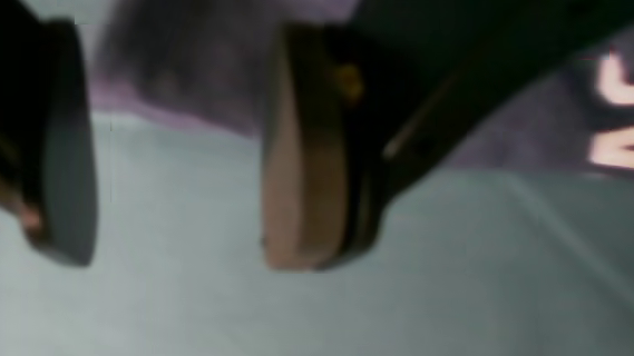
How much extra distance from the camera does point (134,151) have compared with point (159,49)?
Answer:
Roughly 4 cm.
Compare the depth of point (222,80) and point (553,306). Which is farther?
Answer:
Point (553,306).
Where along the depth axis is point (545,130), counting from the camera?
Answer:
Roughly 22 cm.
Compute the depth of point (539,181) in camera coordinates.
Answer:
Roughly 24 cm.
